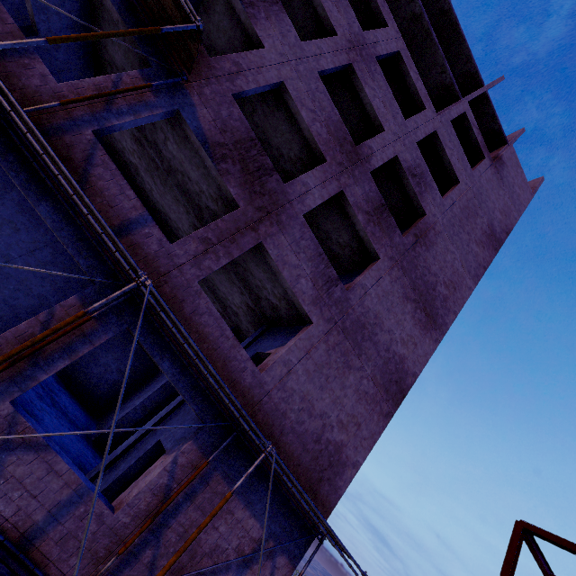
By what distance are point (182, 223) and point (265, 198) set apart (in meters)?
5.89

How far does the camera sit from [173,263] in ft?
22.6

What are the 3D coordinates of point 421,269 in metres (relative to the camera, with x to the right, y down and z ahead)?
(5.59, -0.77, 12.05)

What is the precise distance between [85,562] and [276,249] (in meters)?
7.74

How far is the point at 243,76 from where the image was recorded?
8.68 meters

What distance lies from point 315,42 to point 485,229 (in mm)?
12358

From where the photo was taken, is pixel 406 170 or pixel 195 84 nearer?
pixel 195 84

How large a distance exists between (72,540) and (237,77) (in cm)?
1161

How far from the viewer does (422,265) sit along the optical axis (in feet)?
39.8

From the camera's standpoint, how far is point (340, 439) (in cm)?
871

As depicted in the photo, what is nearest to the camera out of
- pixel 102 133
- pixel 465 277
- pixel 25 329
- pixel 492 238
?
pixel 25 329

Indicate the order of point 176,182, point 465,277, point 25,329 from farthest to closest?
point 465,277 > point 176,182 > point 25,329

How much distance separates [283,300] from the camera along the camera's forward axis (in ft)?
33.6

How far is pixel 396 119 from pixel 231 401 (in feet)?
43.2

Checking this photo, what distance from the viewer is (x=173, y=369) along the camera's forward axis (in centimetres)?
656

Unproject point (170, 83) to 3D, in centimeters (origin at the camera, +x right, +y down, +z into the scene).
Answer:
(-304, -530, 746)

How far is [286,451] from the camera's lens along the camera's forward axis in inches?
305

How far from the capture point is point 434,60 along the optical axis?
16.4 metres

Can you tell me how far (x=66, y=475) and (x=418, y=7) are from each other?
2409 centimetres

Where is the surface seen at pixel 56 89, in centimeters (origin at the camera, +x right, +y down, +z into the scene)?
(-493, -422, 612)

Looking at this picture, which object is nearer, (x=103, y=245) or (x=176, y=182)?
(x=103, y=245)

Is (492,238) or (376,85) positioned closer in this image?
(376,85)

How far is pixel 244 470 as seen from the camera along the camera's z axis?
279 inches
